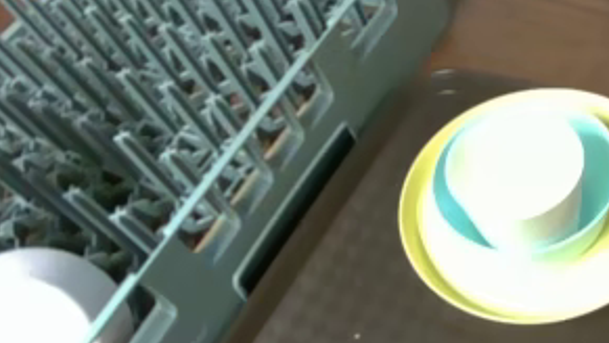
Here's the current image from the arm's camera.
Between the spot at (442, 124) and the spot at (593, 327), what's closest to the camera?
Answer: The spot at (593, 327) is closer.
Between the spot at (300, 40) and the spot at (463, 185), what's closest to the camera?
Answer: The spot at (463, 185) is closer.
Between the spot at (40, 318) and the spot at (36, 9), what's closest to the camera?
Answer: The spot at (40, 318) is closer.
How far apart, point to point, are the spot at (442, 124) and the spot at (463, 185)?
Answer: Estimated: 0.156m.
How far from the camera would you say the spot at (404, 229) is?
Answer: 0.458m from the camera.
